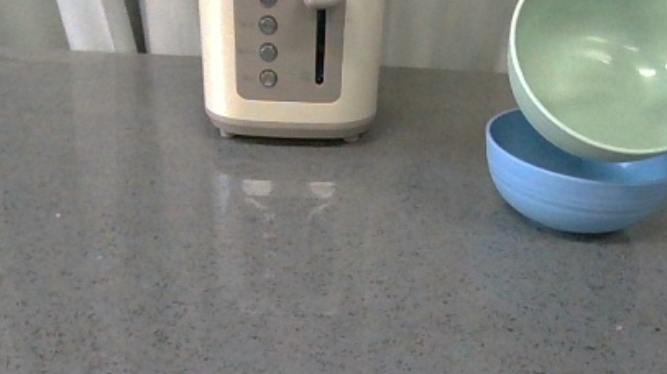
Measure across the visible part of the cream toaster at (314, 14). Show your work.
True size ≈ 14.4 cm
Edges: (198, 11), (384, 16)
Size in the image = √((384 - 198)² + (16 - 11)²) = 186 px
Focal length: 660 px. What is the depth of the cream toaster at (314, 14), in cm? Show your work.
Depth = focal length × true size / size in the image = 660 × 14.4 / 186 = 51.1 cm
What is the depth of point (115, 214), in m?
0.459
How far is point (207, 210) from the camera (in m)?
0.469
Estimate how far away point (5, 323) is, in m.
0.353
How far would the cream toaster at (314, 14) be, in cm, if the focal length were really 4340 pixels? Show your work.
Depth = focal length × true size / size in the image = 4340 × 14.4 / 186 = 336.0 cm
